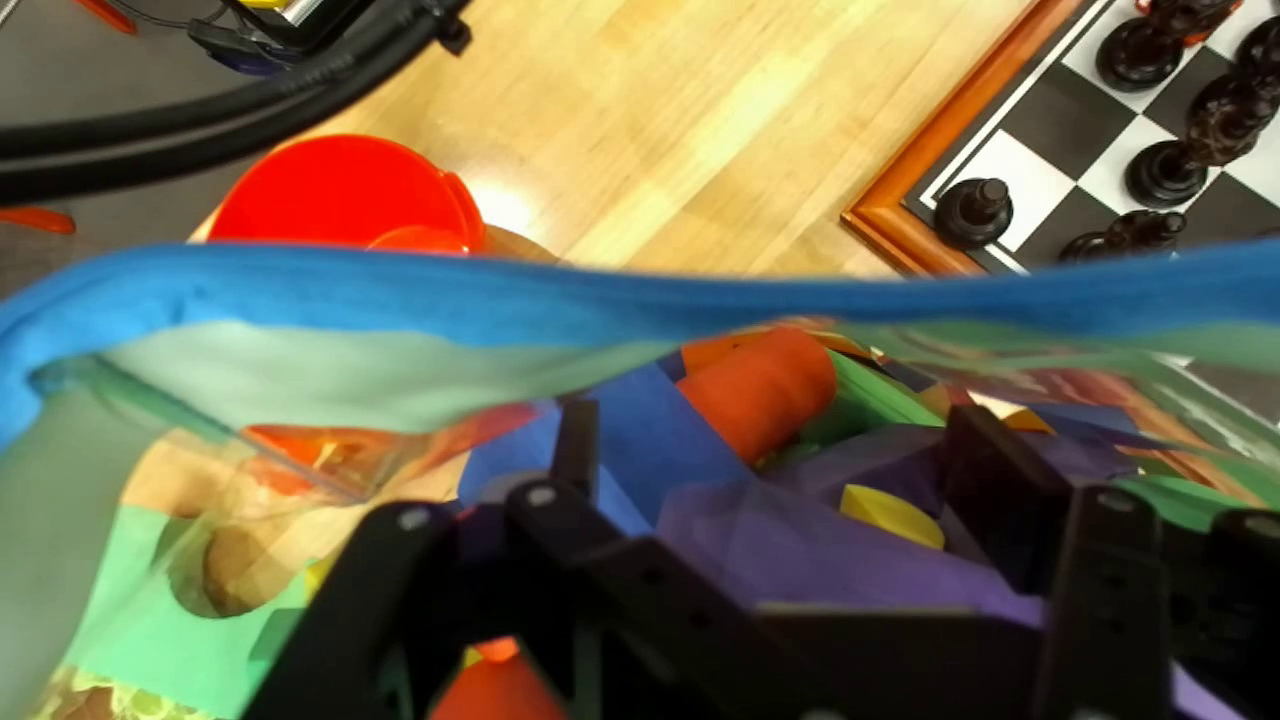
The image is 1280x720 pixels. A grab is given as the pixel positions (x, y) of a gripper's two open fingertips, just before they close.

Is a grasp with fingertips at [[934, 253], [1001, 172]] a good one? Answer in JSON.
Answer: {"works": true}

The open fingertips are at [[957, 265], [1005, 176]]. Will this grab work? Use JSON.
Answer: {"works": true}

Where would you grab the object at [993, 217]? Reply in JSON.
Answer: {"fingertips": [[962, 284], [983, 149]]}

